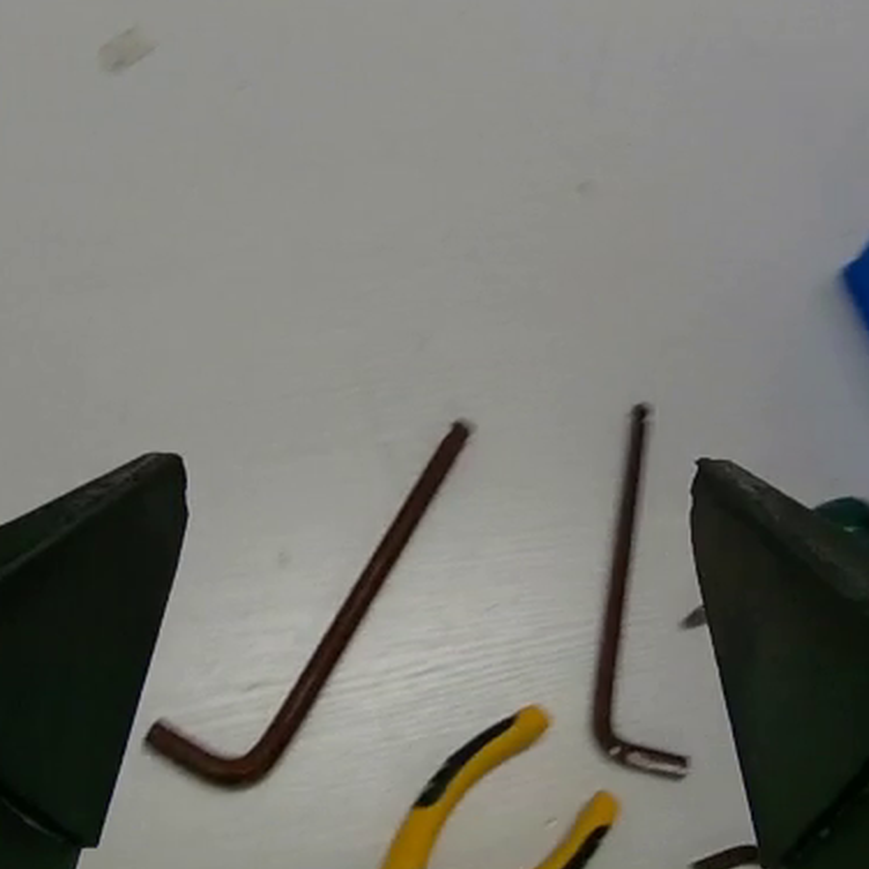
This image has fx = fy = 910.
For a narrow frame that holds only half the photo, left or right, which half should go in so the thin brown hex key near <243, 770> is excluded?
right

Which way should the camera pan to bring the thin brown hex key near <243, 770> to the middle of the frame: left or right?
left

